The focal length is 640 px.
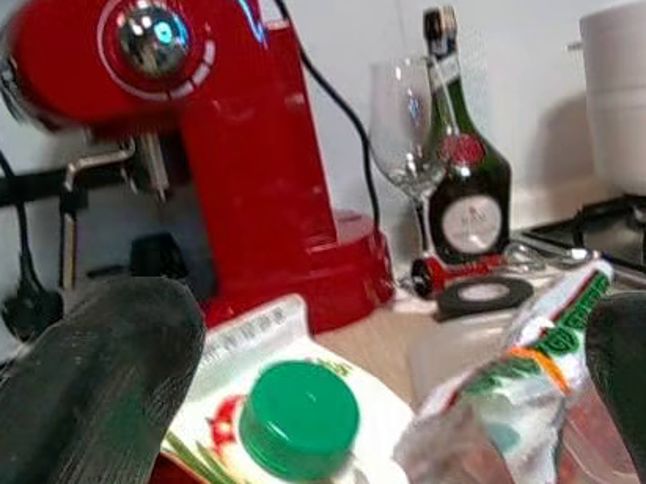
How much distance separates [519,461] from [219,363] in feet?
0.250

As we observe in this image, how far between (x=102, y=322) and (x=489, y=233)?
0.568 metres

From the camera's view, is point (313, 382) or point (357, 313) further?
point (357, 313)

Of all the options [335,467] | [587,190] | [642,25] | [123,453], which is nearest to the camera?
[123,453]

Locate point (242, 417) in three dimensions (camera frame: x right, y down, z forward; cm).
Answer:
(-2.0, 4.3, 15.7)

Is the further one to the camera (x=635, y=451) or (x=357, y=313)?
(x=357, y=313)

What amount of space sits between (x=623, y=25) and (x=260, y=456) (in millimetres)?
523

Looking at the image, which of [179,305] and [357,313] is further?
[357,313]

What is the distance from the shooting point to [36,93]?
17.29 inches

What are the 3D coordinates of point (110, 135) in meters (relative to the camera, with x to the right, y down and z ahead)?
(-0.154, -0.077, 0.467)

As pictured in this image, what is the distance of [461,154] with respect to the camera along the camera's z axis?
0.589 m

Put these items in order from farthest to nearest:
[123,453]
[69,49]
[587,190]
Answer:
[587,190] → [69,49] → [123,453]

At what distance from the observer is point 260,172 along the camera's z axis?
47.4 centimetres

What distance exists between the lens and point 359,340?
0.458 meters

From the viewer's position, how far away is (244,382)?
0.544 feet

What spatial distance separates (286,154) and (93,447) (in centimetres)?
42.4

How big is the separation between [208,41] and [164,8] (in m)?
0.035

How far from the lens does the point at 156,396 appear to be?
8.4 cm

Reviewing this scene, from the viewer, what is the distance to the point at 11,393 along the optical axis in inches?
2.52

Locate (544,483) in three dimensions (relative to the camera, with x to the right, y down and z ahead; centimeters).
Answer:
(5.2, 5.7, 14.6)

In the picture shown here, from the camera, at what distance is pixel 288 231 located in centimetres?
48.3

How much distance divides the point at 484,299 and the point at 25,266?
1.197 ft

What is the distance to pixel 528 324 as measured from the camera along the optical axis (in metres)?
0.206
